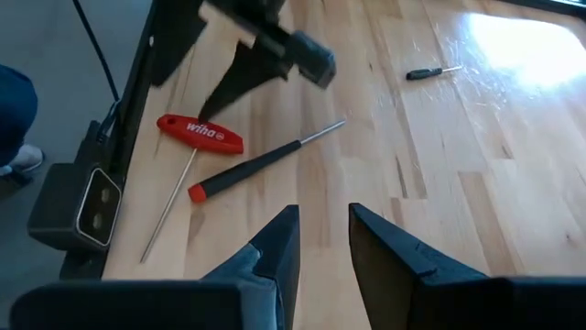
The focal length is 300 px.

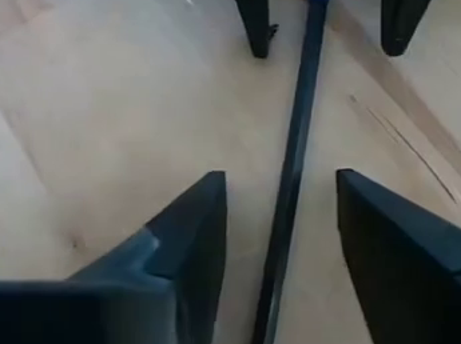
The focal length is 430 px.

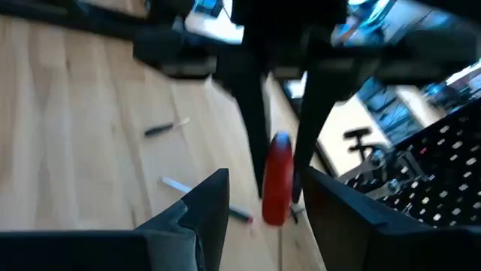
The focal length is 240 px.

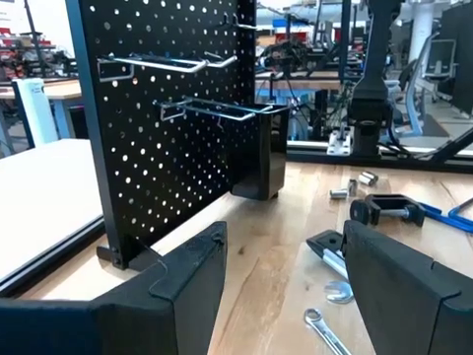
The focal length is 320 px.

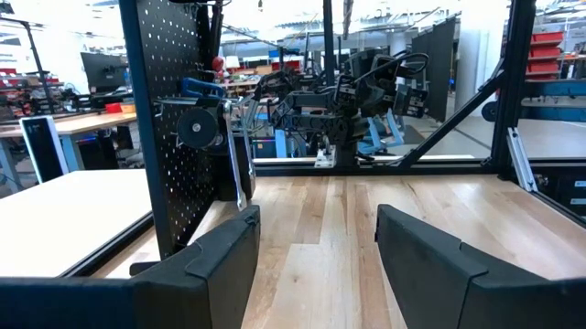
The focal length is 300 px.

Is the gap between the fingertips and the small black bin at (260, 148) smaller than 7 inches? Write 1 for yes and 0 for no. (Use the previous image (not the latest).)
0
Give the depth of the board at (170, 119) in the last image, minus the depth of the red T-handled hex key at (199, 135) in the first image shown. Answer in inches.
4.8
